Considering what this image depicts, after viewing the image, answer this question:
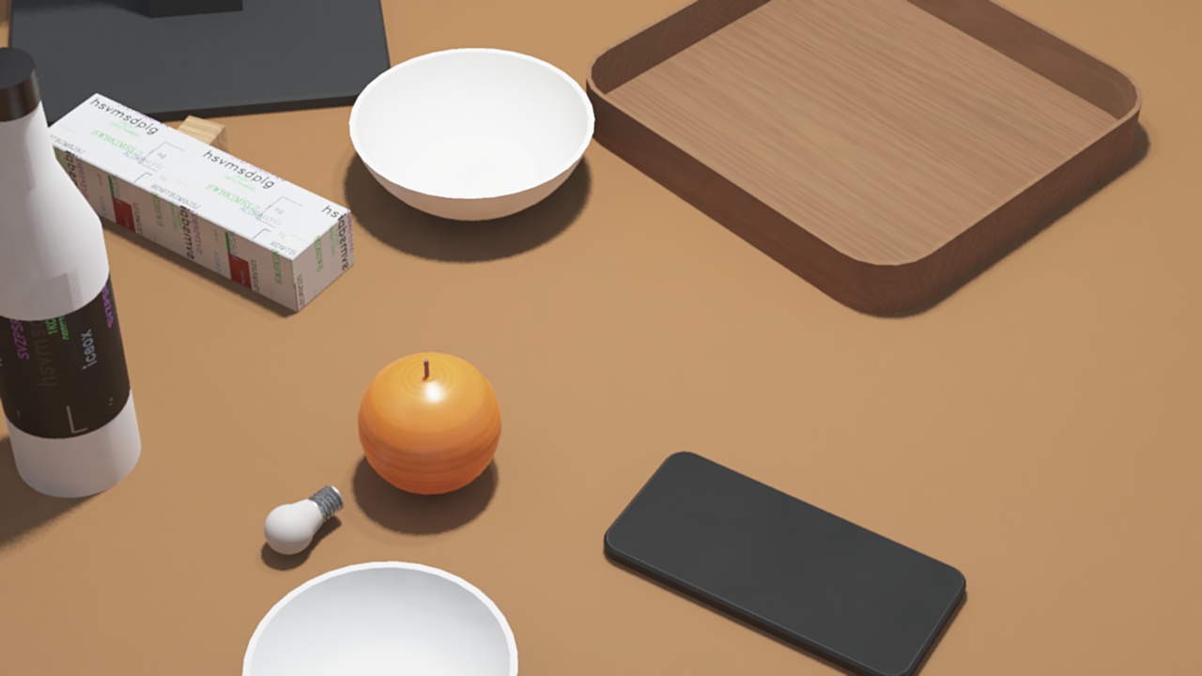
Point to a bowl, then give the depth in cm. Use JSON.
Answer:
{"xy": [471, 131], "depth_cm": 129.7}

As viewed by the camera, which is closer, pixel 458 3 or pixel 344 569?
pixel 344 569

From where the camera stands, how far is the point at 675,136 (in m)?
1.301

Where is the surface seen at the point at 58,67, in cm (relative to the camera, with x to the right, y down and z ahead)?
(-31.5, -15.7, 133.2)

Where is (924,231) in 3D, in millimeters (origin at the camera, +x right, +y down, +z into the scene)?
(175, -58, 1242)

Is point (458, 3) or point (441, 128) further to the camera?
point (458, 3)

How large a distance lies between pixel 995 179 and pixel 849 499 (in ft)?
0.853

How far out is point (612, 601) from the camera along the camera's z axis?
41.45 inches

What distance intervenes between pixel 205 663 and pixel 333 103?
0.408 meters

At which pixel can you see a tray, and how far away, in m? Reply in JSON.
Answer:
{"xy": [864, 130], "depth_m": 1.306}

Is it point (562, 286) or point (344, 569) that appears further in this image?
point (562, 286)

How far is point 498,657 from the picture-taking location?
998mm

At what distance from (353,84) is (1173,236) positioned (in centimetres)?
46.8

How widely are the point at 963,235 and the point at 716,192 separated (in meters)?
0.135

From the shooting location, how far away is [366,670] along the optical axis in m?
1.017

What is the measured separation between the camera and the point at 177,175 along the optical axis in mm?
1217

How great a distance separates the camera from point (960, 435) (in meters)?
1.133

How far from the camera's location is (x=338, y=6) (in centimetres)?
137.9

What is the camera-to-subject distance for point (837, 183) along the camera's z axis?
4.171 feet
